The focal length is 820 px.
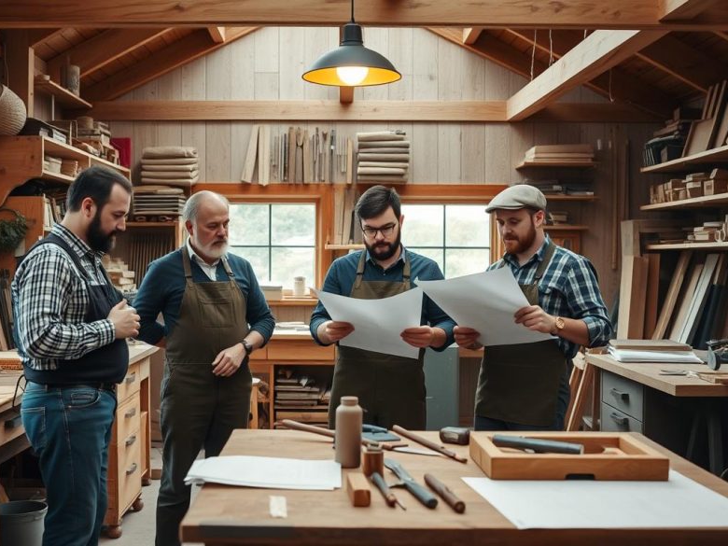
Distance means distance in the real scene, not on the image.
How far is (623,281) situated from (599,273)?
52 centimetres

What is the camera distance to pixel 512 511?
1.77 metres

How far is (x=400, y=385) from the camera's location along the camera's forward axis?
3267 mm

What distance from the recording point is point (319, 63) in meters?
3.41

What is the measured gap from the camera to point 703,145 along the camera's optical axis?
6.13m

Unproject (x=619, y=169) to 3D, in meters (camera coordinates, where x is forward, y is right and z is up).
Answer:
(7.30, 2.24, 0.91)

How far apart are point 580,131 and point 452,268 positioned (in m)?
1.66

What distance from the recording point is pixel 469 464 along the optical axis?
7.24 ft

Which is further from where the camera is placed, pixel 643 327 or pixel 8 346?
pixel 643 327

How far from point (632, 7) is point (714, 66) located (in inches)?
85.6

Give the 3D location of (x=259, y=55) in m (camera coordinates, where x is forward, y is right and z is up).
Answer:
(7.21, -0.93, 1.93)

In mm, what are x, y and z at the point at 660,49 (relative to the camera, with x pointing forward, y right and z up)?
(6223, 2214, 1670)

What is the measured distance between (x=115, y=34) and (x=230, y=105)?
121 centimetres

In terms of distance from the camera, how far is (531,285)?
3.10 meters

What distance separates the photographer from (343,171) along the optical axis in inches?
282

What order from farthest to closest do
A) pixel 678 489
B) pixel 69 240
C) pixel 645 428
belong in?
1. pixel 645 428
2. pixel 69 240
3. pixel 678 489

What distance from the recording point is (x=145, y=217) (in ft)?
22.3

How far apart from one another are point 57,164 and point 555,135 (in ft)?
14.1

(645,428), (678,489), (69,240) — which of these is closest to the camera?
(678,489)

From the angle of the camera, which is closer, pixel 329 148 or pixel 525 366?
pixel 525 366

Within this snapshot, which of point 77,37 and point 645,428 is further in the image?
point 77,37

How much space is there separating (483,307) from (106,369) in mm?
1306

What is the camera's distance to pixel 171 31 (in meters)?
6.75
